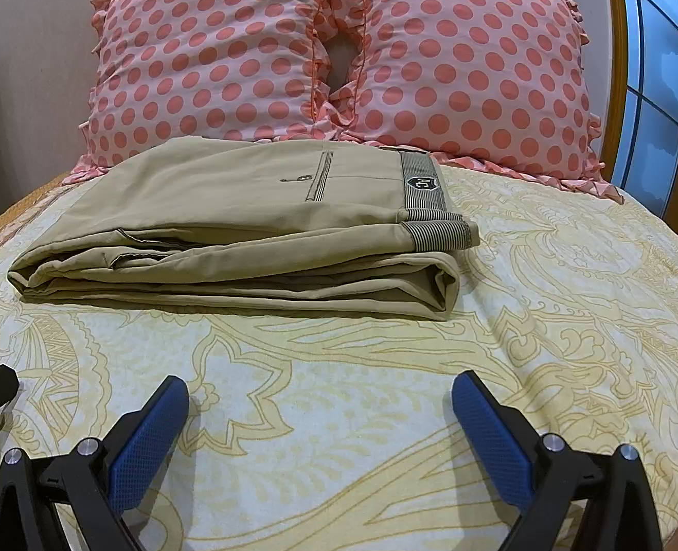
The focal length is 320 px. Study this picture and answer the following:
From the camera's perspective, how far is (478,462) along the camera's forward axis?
0.09m

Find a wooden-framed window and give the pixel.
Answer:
(656, 71)

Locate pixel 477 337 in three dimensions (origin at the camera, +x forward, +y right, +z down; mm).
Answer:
(137, 65, 28)

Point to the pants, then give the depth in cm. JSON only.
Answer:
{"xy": [239, 231], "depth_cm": 15.6}

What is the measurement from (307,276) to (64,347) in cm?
14.1

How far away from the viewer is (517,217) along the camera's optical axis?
25.1cm

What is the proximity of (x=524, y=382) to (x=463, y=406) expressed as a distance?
0.127 feet

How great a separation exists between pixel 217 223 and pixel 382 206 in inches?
4.18

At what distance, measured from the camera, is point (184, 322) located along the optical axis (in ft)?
0.47

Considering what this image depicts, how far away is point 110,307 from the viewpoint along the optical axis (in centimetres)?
14.8

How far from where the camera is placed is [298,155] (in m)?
0.29

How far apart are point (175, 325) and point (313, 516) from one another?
10.9 cm

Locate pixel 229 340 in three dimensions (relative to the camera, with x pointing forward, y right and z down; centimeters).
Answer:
(13.5, -4.9, 2.9)

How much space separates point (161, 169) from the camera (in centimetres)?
26.9

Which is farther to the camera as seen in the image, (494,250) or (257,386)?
(494,250)

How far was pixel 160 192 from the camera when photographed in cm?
24.1

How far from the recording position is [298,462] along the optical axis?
3.57 inches

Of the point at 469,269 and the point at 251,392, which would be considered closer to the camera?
the point at 251,392

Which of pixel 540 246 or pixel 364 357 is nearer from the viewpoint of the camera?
pixel 364 357
